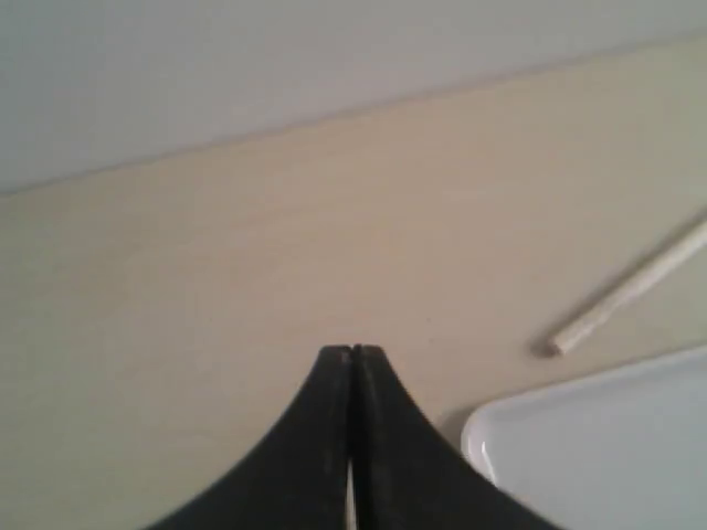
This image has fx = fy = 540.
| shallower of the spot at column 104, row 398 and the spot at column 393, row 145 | the spot at column 104, row 398 |
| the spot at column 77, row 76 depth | 42.7 cm |
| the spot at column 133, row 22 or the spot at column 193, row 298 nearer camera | the spot at column 133, row 22 |
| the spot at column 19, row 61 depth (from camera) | 40.5 cm |
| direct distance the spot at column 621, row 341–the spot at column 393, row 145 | 25.6 cm |
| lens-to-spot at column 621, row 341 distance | 39.5 cm |
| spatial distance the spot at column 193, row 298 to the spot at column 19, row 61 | 22.0 cm |
